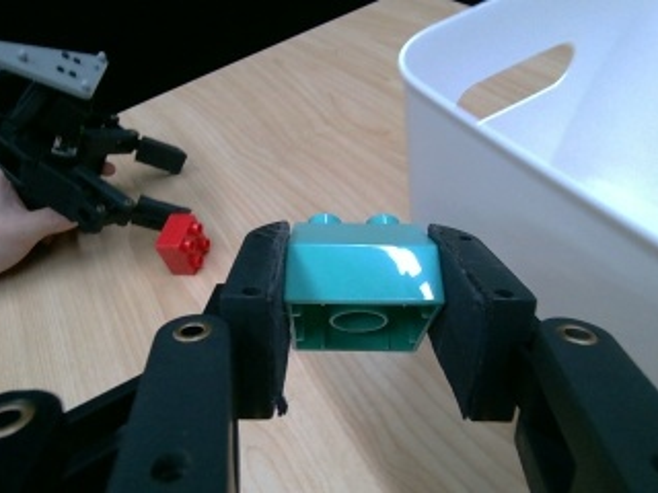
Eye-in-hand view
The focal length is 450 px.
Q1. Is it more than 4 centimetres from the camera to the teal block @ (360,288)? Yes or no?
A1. yes

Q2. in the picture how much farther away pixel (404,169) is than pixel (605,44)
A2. 11.3 centimetres

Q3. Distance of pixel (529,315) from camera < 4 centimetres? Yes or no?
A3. no

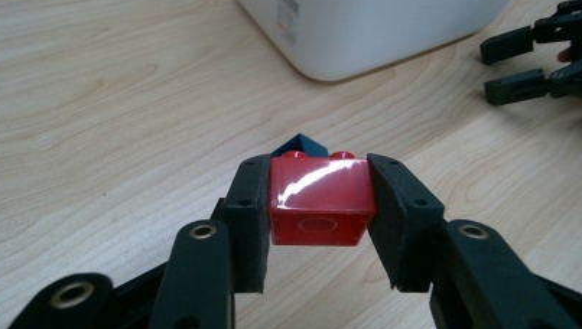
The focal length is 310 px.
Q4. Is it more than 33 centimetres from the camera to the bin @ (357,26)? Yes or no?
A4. no

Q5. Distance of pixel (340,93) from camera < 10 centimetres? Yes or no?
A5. no

